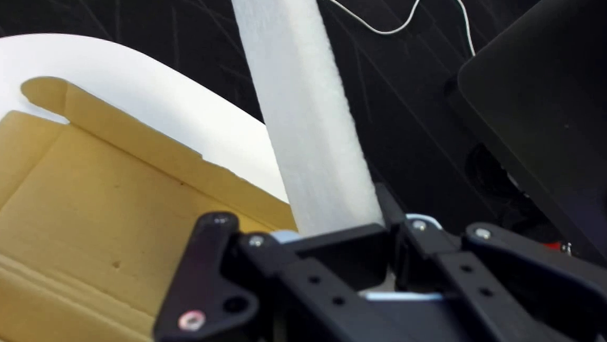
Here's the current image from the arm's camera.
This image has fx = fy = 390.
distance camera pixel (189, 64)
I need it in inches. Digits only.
45.2
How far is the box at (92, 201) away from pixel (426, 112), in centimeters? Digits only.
142.0
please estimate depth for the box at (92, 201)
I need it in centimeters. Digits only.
32.4
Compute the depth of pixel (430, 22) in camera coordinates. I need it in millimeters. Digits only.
1695
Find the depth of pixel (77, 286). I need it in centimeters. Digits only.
30.4
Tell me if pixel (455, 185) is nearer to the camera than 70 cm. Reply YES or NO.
NO
